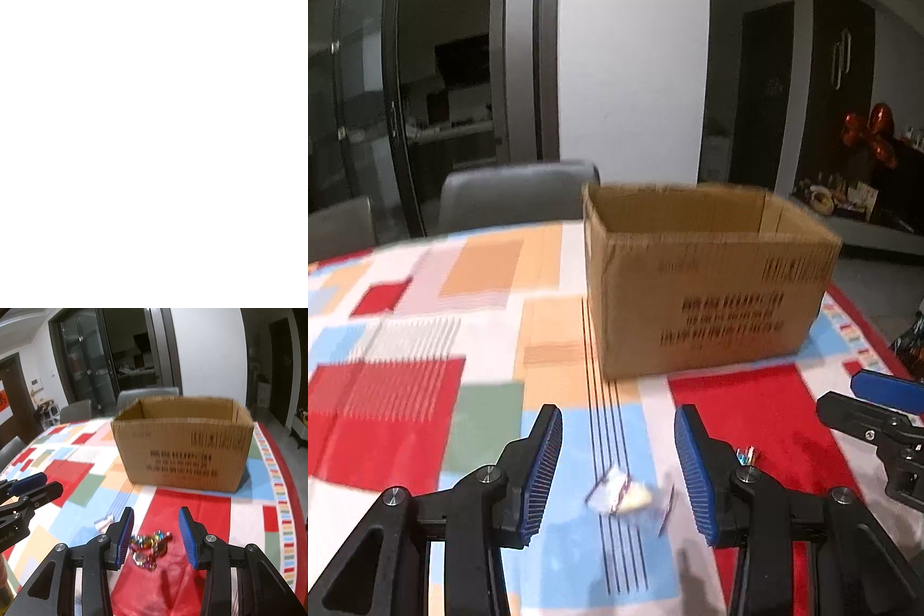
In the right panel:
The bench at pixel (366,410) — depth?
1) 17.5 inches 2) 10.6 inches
2)
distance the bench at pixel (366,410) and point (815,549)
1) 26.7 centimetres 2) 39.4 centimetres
2)
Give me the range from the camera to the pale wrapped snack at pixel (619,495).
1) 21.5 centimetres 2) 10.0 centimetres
1)
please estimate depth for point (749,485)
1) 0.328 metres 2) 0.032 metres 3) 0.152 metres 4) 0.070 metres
4)
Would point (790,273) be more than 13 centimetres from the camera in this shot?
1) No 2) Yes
2)
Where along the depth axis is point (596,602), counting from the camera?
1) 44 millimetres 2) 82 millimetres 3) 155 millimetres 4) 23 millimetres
3)
